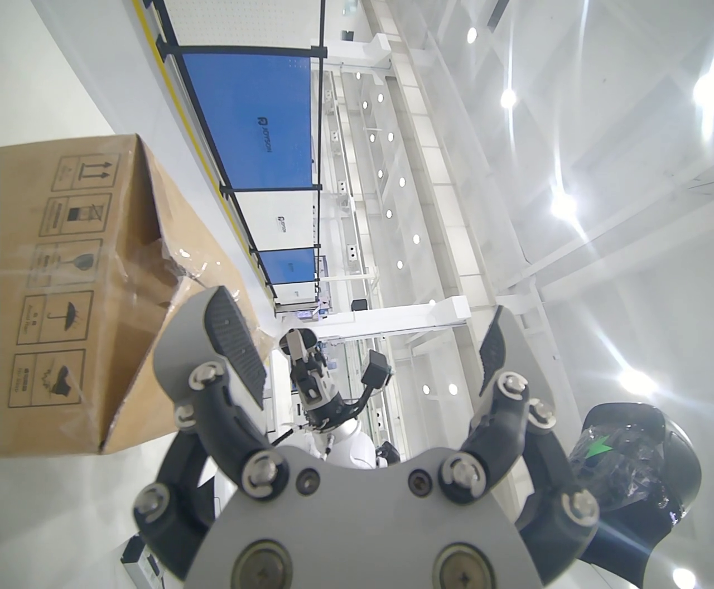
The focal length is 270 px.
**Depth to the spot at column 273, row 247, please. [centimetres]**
430.8 cm

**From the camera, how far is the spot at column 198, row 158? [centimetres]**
234.3 cm

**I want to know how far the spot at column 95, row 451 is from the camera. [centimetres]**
14.9 cm

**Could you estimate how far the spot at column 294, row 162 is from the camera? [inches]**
110.9 in

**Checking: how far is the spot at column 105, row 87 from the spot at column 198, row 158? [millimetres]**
1209 mm

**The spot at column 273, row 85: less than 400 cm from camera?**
yes

